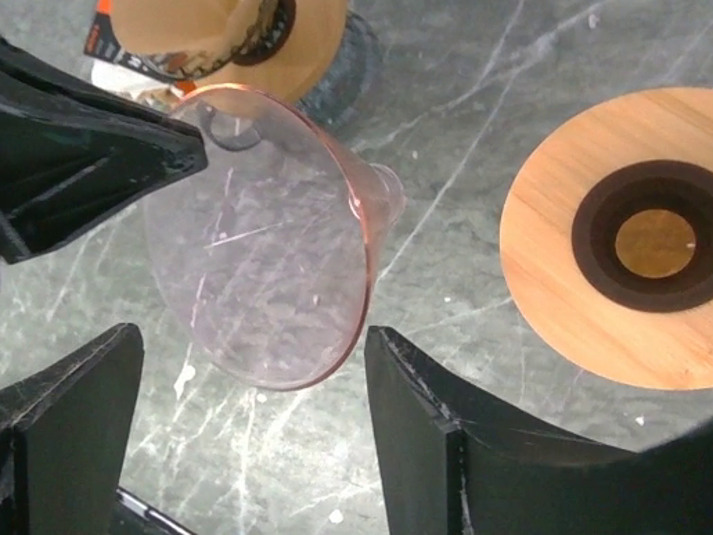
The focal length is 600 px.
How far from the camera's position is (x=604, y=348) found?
0.844 ft

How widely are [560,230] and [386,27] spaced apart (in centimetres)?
27.0

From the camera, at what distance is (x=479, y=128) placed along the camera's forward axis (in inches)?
17.03

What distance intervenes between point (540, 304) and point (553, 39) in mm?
230

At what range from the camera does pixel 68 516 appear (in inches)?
3.53

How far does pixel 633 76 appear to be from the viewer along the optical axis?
1.301 ft

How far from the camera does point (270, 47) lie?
378 mm

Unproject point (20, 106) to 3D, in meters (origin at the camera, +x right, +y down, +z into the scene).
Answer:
(-0.108, -0.052, 0.179)

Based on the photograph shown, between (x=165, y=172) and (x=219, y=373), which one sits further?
(x=219, y=373)

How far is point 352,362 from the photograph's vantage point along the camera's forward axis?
45.7 centimetres

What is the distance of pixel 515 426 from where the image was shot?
3.40 inches

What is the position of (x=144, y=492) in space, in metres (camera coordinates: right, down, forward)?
(-0.194, 0.206, 0.530)

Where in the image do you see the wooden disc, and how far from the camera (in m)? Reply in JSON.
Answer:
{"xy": [676, 236], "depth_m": 0.272}

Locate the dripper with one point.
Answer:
(267, 255)

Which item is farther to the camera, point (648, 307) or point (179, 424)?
point (179, 424)

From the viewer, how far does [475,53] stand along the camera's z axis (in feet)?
1.439

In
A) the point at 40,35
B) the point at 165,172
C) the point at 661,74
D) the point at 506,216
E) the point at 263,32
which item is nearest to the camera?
the point at 165,172

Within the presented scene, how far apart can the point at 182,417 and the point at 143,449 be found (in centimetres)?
5.7

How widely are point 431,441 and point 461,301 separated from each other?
348 millimetres
